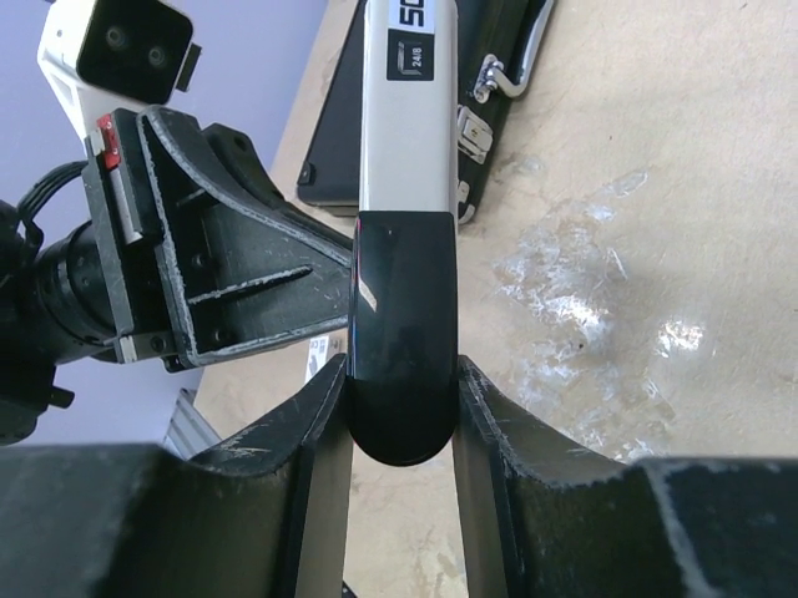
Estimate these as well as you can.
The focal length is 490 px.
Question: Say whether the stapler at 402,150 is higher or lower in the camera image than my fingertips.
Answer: Higher.

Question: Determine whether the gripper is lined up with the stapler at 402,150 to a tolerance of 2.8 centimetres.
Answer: No.

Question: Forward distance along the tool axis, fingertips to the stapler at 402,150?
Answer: 3.3 centimetres.

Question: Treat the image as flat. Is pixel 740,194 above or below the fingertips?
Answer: Above.

